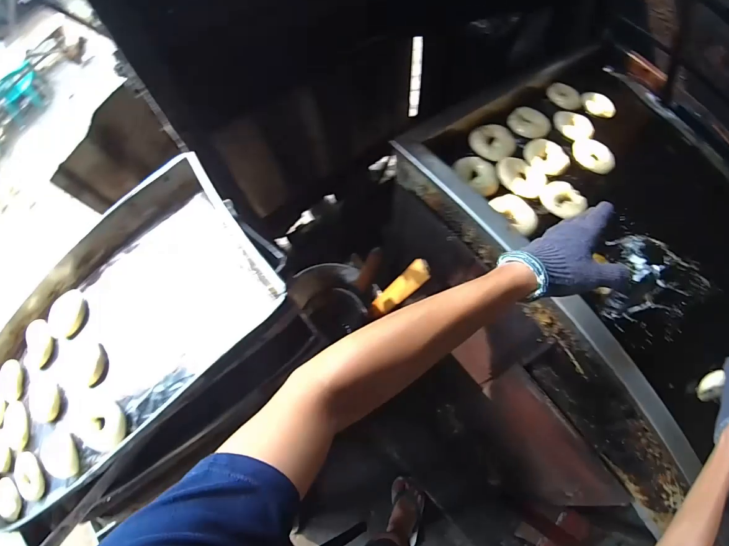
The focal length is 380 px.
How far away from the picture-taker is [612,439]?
1.849ft

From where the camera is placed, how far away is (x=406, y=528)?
1015 mm

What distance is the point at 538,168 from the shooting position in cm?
69.6

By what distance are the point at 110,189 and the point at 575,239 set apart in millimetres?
846

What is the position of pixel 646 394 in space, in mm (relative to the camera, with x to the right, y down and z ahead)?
(433, 178, 443)

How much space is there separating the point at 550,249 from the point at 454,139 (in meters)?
0.446

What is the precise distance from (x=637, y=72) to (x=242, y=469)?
120.3 centimetres

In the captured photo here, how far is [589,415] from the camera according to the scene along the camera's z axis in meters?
0.604

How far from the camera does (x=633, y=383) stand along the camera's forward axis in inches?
17.86

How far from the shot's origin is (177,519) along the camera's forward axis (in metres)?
0.149

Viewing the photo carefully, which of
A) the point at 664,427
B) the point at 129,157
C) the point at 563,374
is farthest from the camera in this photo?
the point at 129,157

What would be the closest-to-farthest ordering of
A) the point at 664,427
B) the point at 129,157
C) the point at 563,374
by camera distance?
the point at 664,427
the point at 563,374
the point at 129,157

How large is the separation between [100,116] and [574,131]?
101.0 cm

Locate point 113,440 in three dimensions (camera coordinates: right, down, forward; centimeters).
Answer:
(-36.5, 24.3, 42.9)

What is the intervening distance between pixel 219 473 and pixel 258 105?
94.4 centimetres

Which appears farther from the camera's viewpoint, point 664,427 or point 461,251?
point 461,251

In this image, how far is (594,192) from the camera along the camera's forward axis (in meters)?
0.684

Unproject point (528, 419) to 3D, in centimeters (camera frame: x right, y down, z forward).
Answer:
(39.4, 34.4, 80.4)

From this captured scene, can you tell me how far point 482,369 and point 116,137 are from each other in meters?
0.987

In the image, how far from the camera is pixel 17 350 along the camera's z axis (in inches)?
20.30

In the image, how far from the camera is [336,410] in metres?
0.279

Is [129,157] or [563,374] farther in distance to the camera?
[129,157]
